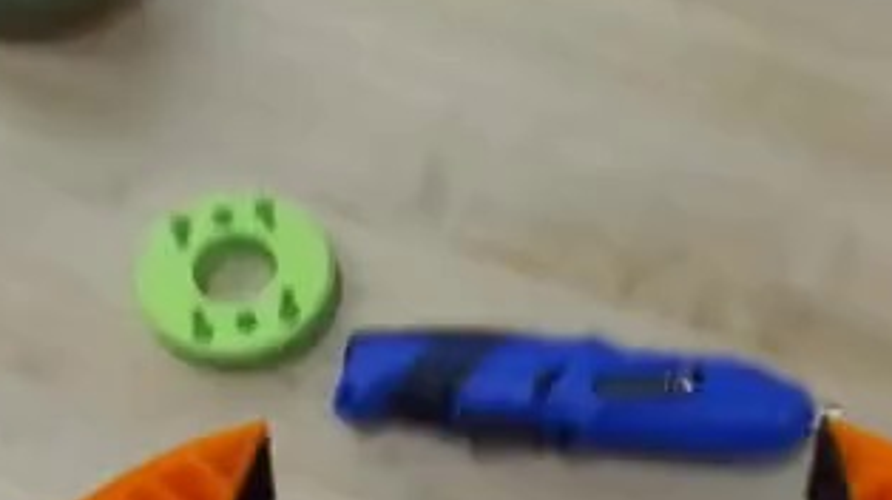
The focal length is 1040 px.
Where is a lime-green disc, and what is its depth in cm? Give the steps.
Location: (237, 333)
Edge pixels: (137, 281), (336, 281)
Span in pixels = 336 - 137 = 199 px
Physical span ~ 8.9 cm
Distance = focal length * physical span / span in pixels = 1040 * 8.9 / 199 = 46.5 cm
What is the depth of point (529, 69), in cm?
55.9
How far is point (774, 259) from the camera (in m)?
0.52
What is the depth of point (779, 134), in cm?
55.1
